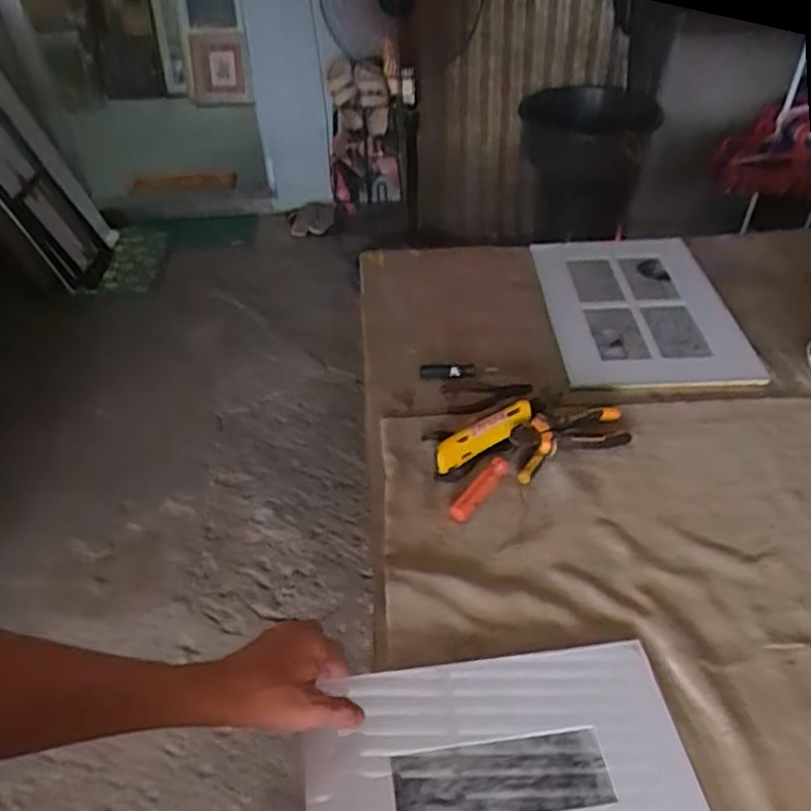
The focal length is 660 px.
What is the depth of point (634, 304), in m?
0.933
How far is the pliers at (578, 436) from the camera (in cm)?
73.3
